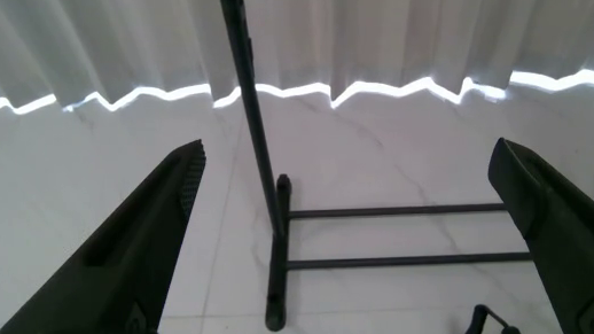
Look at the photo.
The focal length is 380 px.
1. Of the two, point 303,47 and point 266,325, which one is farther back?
point 303,47
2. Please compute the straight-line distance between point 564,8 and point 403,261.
96.2 cm
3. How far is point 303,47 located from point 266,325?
85.8 cm
